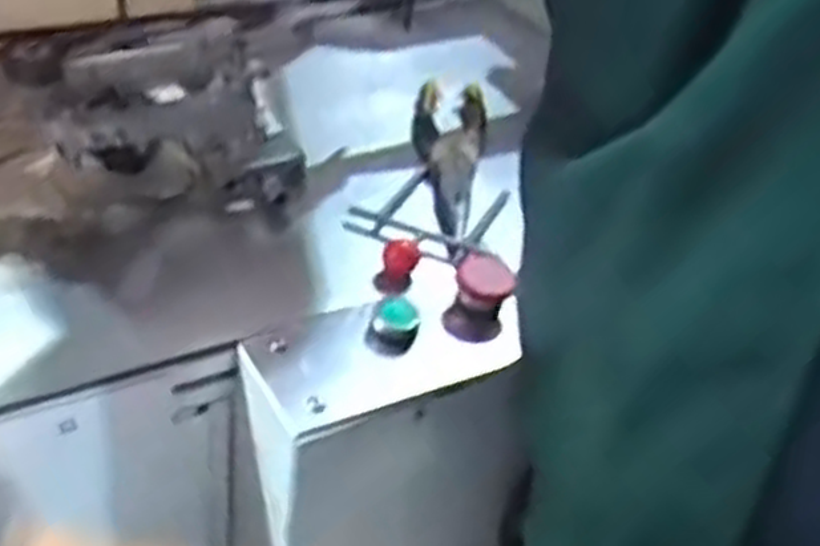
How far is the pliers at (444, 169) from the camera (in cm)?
72.8
